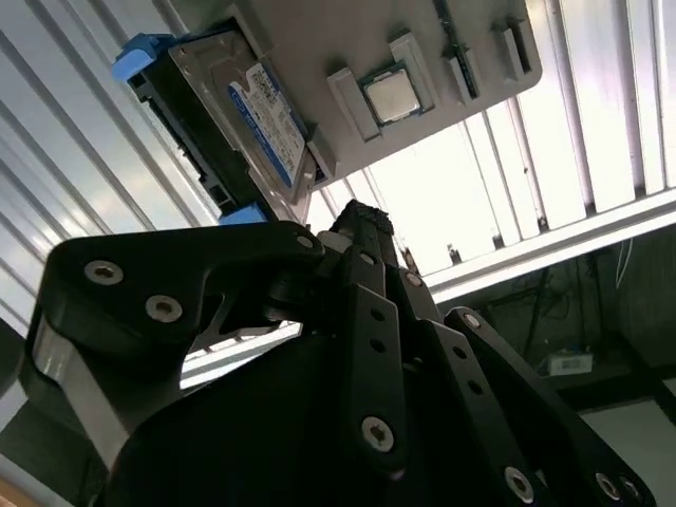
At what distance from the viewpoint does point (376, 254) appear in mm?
137

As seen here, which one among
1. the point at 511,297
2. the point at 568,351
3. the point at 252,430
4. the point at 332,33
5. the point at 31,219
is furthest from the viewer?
the point at 568,351

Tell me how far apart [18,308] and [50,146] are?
0.656 ft

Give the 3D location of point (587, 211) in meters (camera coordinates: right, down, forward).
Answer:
(0.219, -0.034, 0.362)

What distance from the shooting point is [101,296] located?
71 millimetres

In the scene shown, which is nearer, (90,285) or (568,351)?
(90,285)

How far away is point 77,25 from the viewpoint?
0.292 metres

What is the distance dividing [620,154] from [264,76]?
283 millimetres

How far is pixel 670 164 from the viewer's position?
33.3cm

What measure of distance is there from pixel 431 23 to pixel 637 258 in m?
1.402

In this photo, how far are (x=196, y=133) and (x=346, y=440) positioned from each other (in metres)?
0.148

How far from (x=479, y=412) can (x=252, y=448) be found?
0.043 m

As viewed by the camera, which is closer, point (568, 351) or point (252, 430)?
point (252, 430)

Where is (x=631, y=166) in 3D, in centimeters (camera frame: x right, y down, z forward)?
(24.0, -6.8, 33.8)

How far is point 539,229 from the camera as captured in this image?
37.2 centimetres

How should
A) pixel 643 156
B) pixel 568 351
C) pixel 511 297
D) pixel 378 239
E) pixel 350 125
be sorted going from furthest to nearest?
1. pixel 568 351
2. pixel 511 297
3. pixel 643 156
4. pixel 350 125
5. pixel 378 239

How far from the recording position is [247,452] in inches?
2.43

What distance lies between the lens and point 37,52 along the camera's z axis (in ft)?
0.991

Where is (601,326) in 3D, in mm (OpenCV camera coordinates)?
(947, 274, 1480)

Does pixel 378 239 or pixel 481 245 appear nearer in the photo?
pixel 378 239

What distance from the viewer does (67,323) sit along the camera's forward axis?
0.233 feet

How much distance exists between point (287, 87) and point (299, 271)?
228 millimetres

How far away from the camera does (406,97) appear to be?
11.62 inches
